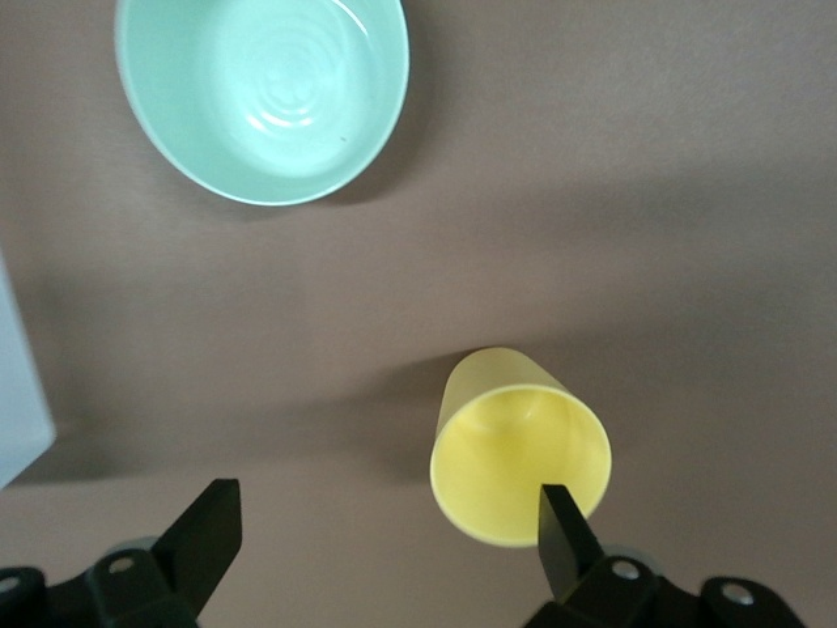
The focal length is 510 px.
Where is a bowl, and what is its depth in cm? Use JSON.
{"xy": [260, 90], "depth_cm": 25.1}
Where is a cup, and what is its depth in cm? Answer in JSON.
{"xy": [519, 462], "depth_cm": 26.5}
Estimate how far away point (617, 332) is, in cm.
28.2
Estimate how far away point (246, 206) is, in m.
0.267
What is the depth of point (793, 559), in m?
0.318
